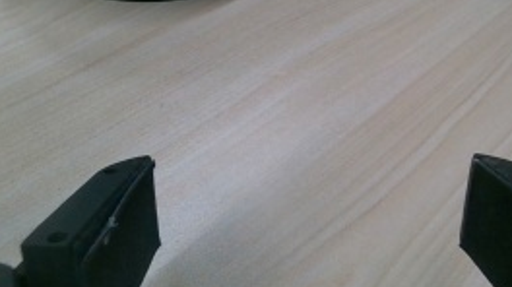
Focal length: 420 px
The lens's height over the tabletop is 13.7 centimetres.
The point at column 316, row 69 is 0.0 centimetres above the tabletop.
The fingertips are 3.7 centimetres off the tabletop.
